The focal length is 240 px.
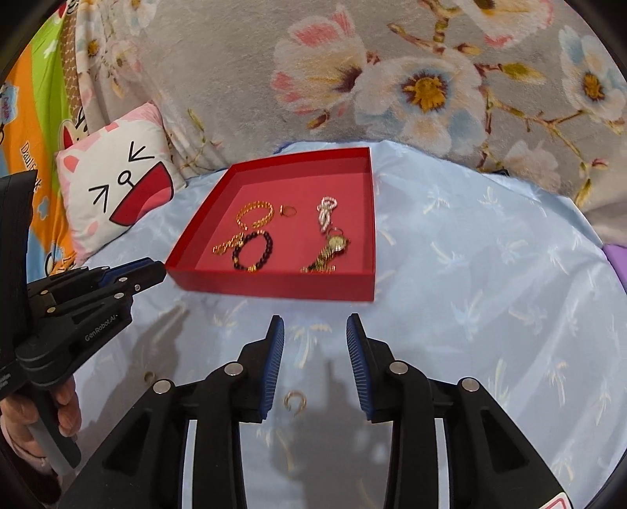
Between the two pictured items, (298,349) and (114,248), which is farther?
(114,248)

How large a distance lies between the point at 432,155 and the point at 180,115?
22.11 inches

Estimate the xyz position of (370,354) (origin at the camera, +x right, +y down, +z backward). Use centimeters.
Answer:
(2.1, 3.5, -8.7)

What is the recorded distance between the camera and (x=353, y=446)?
0.14 meters

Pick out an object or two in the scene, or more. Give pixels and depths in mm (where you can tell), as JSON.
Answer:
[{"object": "red cardboard tray", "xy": [274, 283], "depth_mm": 229}, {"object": "small open gold ring", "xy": [295, 400]}, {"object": "pale blue satin bedspread", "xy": [490, 298], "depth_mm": 198}]

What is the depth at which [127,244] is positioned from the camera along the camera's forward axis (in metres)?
0.41

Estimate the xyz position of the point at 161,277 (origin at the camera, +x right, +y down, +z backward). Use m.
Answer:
(-0.131, 0.012, -0.176)

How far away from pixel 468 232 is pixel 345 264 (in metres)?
0.16

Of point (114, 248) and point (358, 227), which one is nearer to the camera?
point (358, 227)

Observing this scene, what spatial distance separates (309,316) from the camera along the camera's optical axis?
23.2 centimetres

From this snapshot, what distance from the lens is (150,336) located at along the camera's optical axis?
0.23 metres

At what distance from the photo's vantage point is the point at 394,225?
293 millimetres

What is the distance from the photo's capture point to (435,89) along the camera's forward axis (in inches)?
10.03

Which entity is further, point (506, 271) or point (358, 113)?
point (358, 113)

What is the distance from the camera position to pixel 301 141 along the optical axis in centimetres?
43.8

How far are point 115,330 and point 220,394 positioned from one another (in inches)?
3.72

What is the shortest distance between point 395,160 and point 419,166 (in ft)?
0.13

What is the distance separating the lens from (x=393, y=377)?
7.2 cm
